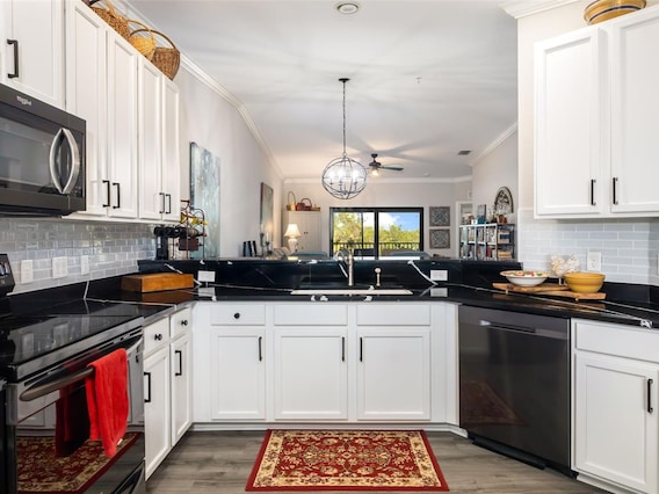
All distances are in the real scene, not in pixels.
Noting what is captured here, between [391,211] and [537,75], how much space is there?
8393 mm

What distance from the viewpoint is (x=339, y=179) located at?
598 centimetres

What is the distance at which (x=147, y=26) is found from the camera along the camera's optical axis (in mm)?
3191

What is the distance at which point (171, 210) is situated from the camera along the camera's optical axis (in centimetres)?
288

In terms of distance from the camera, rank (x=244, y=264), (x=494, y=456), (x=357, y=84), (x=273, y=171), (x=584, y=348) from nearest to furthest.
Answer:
(x=584, y=348) < (x=494, y=456) < (x=244, y=264) < (x=357, y=84) < (x=273, y=171)

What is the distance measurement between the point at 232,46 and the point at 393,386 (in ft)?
8.92

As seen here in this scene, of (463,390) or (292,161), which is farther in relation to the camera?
(292,161)

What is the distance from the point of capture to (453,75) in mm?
4234

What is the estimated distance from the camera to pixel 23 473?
1270 millimetres

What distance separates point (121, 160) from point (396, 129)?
4.59 metres

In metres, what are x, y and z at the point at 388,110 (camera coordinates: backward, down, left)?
(-5.42, -1.59, -0.68)

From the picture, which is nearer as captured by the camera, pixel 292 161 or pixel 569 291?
pixel 569 291

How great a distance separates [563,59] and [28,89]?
249 cm

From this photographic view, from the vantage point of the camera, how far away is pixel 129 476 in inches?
72.0

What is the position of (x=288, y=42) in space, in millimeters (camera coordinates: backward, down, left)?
(-3475, -1530, 308)

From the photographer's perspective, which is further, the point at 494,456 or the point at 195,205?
the point at 195,205

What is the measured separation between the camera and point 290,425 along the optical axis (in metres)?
2.84

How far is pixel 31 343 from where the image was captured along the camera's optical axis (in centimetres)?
146

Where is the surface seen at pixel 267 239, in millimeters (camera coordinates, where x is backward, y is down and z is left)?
(-7449, -120, 995)

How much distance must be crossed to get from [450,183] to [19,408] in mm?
10433

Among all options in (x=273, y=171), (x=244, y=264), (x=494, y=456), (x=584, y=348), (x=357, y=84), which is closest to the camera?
(x=584, y=348)

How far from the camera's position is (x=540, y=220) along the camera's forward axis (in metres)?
2.90

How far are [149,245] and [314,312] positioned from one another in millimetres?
1379
